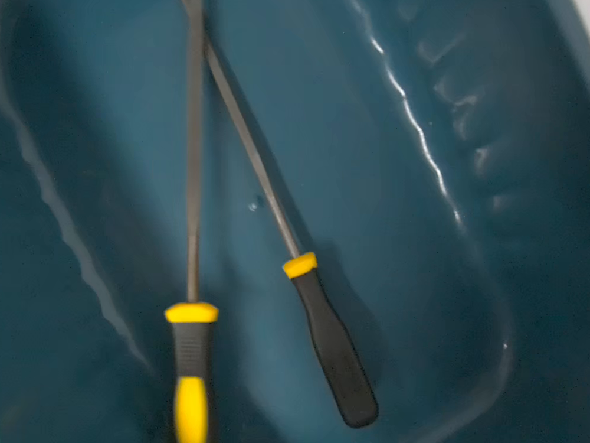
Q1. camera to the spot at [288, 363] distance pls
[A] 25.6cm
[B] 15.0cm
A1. B

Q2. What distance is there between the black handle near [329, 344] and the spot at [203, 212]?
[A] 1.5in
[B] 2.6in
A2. B

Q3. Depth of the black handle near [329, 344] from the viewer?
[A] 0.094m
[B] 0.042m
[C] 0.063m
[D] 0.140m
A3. D

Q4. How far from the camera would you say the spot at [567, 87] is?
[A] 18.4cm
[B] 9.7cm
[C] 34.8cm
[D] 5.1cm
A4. B

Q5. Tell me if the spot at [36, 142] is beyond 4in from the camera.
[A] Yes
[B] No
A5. A

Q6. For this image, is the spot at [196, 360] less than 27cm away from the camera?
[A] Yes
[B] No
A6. A

